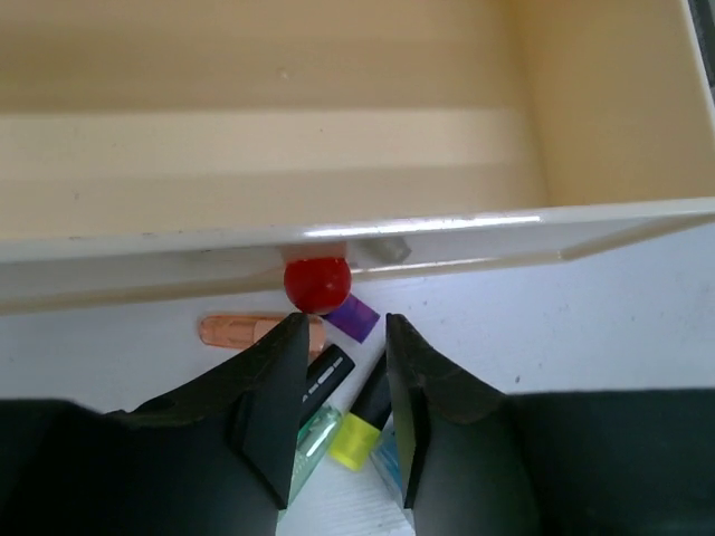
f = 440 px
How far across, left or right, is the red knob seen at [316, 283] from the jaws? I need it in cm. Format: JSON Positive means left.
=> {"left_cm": 0.6}
